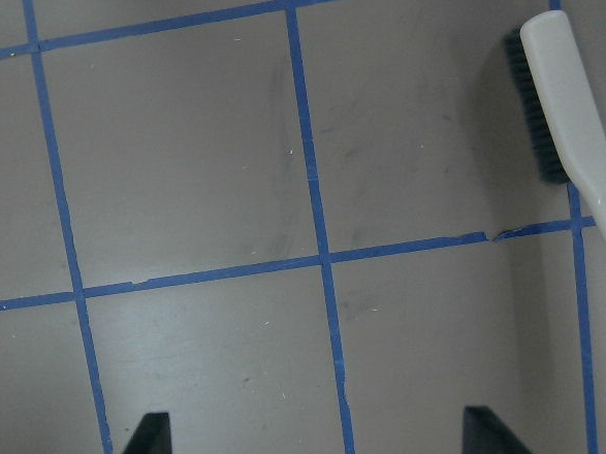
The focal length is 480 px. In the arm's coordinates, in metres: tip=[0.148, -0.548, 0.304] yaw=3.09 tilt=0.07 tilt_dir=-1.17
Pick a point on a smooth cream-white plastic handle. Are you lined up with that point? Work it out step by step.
Smooth cream-white plastic handle: at (547, 37)
Where the gripper would land: (303, 295)
Error right in the image: about 0.202 m
Error up in the image: about 0.216 m
Image right, in the arm's axes = (cos(yaw), sin(yaw)) = (cos(3.09), sin(3.09)) = (-0.999, 0.052)
Image up, in the arm's axes = (-sin(yaw), cos(yaw)) = (-0.052, -0.999)
Move = error right * image right + error up * image up = 0.202 * (-0.999, 0.052) + 0.216 * (-0.052, -0.999) = (-0.213, -0.205) m
Target = tip + move = (0.148, -0.548) + (-0.213, -0.205) = (-0.065, -0.753) m
Distance to move = sqrt((-0.213)^2 + (-0.205)^2) = 0.296 m
Lined up (within 0.02 m)? 0.296 >= 0.02, so no
